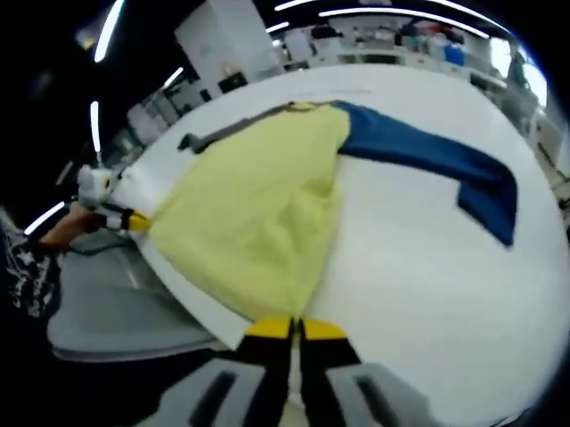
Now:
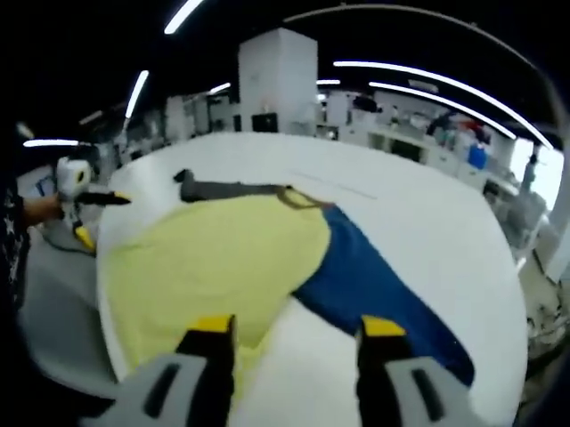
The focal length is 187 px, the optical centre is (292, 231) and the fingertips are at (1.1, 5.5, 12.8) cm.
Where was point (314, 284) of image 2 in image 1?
[353, 142]
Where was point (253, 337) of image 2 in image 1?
[323, 189]
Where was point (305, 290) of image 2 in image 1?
[348, 147]
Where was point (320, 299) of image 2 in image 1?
[364, 149]
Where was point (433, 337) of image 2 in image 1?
[469, 158]
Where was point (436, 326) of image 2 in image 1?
[467, 151]
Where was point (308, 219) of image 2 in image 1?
[321, 113]
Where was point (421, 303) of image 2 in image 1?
[447, 140]
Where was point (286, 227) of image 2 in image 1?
[306, 122]
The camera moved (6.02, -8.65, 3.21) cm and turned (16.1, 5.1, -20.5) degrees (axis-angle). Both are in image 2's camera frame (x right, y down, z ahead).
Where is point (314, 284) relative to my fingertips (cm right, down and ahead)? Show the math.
Same point in image 1: (353, 142)
Lens distortion: too large to triangulate
Estimated depth ≈ 21.9 cm
Right of the camera ≈ 2.7 cm
Down from the camera ≈ 6.5 cm
Offset = (right, down, depth) - fingertips = (2.7, 6.5, 21.9) - (1.1, 5.5, 12.8) = (1.6, 1.0, 9.1) cm
Between the fingers? no
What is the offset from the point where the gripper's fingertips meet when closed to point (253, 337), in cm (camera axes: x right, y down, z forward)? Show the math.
Same point in image 1: (323, 189)
Lens distortion: too large to triangulate
Estimated depth ≈ 16.6 cm
Right of the camera ≈ -4.0 cm
Down from the camera ≈ 10.9 cm
Offset = (right, down, depth) - fingertips = (-4.0, 10.9, 16.6) - (1.1, 5.5, 12.8) = (-5.1, 5.4, 3.8) cm
Between the fingers? no
